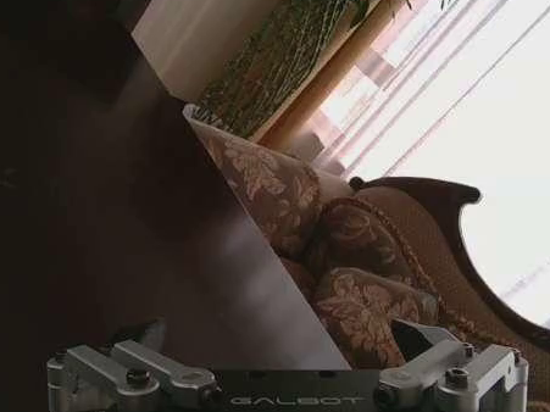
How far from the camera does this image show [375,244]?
1.434m

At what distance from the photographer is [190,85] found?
2.902 meters

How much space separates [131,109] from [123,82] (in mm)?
58

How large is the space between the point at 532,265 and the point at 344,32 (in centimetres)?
139.9

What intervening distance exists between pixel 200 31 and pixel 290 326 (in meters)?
2.530

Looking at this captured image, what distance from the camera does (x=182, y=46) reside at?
2.658 m

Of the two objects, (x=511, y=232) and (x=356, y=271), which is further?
(x=511, y=232)

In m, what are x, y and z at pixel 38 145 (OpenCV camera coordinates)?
(-0.176, -0.045, 0.347)

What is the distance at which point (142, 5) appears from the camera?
238.8 cm

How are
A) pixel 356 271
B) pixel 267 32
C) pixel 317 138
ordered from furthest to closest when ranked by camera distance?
1. pixel 317 138
2. pixel 267 32
3. pixel 356 271

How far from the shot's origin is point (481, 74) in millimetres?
2178

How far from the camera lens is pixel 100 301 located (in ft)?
0.904

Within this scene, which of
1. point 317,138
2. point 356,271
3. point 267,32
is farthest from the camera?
point 317,138

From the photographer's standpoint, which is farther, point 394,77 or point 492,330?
point 394,77

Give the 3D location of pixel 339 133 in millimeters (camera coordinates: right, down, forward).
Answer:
(348, -393, 2620)

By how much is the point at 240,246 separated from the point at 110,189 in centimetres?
12.8

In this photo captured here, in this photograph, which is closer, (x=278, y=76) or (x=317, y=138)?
(x=278, y=76)

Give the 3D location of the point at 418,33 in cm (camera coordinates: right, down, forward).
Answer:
(71.4, -85.9, 241.7)

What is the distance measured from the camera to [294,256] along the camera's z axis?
1.526 m

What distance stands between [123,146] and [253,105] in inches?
64.25

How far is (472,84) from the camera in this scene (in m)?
2.194

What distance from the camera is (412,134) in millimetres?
2346

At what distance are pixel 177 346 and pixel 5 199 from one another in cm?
14.0
